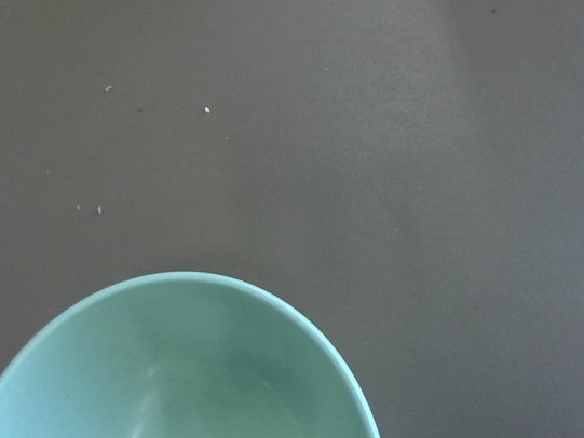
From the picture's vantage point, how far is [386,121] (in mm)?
230

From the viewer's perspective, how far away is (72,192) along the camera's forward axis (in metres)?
0.254

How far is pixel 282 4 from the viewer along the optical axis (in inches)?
10.52

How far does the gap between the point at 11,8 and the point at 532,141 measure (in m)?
0.308

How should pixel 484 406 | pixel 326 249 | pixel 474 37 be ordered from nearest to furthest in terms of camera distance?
1. pixel 484 406
2. pixel 326 249
3. pixel 474 37

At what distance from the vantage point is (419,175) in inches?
8.58

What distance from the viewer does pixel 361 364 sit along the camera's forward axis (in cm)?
19.6

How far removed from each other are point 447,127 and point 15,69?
24.3 centimetres

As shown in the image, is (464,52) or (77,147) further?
(77,147)

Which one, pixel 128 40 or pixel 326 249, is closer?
pixel 326 249

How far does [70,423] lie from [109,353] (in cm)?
2.7

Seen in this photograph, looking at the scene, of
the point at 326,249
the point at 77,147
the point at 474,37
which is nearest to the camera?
the point at 326,249

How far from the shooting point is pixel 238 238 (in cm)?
22.6

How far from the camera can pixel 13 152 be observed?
0.892 ft

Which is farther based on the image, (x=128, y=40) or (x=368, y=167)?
(x=128, y=40)

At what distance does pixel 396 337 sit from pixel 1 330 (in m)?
0.181

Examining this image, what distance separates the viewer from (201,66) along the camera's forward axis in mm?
264

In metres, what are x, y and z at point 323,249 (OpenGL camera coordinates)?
(0.014, -0.013, -0.216)

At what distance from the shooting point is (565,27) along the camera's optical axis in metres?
0.227

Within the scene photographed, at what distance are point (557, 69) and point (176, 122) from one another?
0.597 feet

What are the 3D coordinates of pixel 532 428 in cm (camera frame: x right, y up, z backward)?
(8.7, -7.6, -17.6)

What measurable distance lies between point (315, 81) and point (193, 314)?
12.8cm

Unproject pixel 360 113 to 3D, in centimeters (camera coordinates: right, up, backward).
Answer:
(3.2, 5.0, -23.5)
